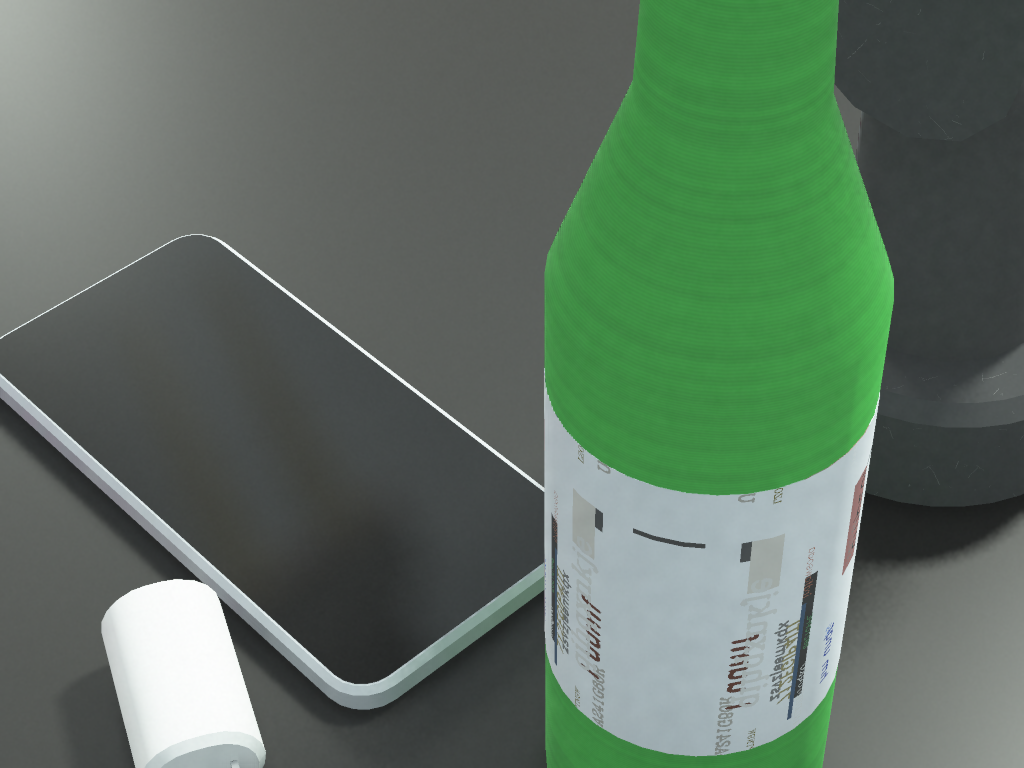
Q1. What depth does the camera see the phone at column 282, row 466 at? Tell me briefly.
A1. The depth is 513 mm.

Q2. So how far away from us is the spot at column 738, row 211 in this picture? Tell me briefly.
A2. The camera is 331 mm from the spot at column 738, row 211.

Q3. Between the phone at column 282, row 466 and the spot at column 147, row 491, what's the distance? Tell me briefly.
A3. Approximately 33 mm.

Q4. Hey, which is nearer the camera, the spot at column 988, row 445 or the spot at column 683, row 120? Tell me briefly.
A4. The spot at column 683, row 120 is in front.

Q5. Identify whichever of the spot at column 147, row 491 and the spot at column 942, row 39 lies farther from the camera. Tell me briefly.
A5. My answer is the spot at column 147, row 491.

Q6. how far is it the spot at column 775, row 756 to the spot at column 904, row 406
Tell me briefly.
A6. I'd say 105 mm.

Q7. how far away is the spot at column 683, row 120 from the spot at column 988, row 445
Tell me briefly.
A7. It's about 195 mm.

